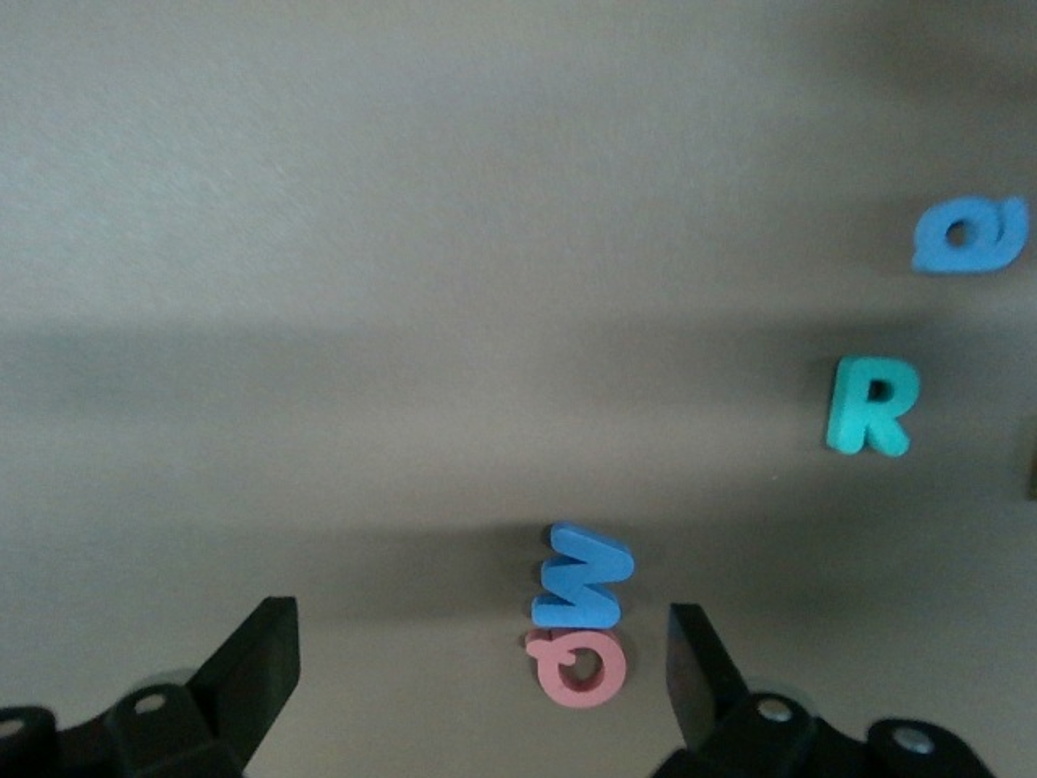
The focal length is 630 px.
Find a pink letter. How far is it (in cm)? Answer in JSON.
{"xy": [553, 647], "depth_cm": 23.0}
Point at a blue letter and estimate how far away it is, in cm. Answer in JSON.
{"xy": [877, 388], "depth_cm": 21.9}
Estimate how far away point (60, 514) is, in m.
0.22
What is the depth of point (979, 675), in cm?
24.4
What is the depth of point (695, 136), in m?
0.20
